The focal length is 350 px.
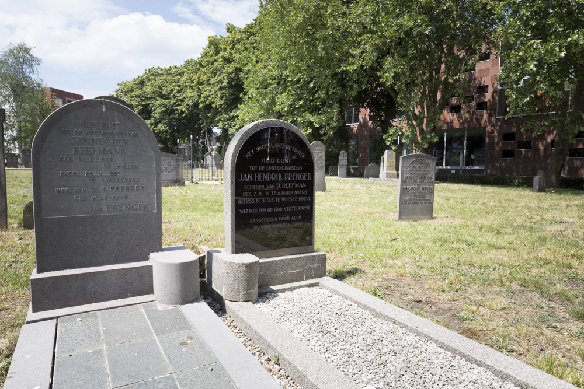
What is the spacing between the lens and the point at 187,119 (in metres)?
43.2

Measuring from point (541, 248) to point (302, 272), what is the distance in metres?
4.69

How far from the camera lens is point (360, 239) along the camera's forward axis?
22.1 feet

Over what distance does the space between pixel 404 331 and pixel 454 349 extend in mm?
475

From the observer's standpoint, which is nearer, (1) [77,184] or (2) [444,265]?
(1) [77,184]

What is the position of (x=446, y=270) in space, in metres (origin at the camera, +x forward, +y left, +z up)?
(5.09, -2.24, -1.10)

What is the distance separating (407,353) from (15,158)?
153 ft

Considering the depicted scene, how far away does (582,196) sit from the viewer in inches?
601

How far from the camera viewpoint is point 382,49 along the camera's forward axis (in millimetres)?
17812

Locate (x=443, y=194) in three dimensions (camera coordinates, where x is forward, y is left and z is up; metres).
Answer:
(15.28, -6.60, 0.00)

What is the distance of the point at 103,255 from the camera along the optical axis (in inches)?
155

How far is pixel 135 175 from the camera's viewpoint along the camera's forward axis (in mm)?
4082

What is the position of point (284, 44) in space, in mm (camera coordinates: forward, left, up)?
(20875, 469, 8935)

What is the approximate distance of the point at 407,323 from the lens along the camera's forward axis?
3.26 m

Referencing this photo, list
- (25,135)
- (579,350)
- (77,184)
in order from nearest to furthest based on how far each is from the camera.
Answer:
1. (579,350)
2. (77,184)
3. (25,135)

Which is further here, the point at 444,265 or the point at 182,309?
the point at 444,265

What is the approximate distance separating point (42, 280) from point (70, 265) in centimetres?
31

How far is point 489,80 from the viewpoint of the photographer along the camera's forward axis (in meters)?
28.6

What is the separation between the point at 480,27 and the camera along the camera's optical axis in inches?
683

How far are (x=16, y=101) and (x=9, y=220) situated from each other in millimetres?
44304

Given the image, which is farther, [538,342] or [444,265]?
[444,265]

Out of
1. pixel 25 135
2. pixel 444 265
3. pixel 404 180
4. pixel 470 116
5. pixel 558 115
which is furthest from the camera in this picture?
pixel 25 135

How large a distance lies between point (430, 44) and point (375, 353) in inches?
730
